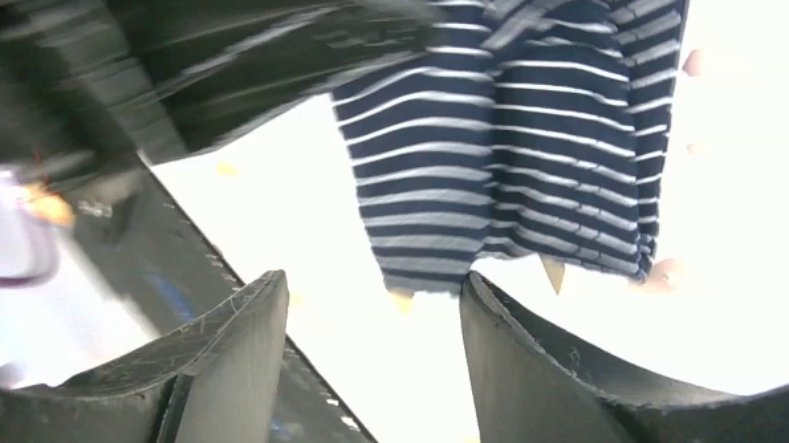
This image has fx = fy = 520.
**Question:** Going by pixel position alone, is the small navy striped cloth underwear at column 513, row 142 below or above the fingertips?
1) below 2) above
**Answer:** 2)

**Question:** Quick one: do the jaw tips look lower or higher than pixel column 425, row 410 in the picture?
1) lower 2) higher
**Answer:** 2)

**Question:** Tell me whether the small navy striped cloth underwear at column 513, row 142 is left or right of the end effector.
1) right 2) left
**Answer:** 1)

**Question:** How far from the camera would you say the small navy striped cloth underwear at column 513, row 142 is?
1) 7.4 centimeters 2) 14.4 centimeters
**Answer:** 2)

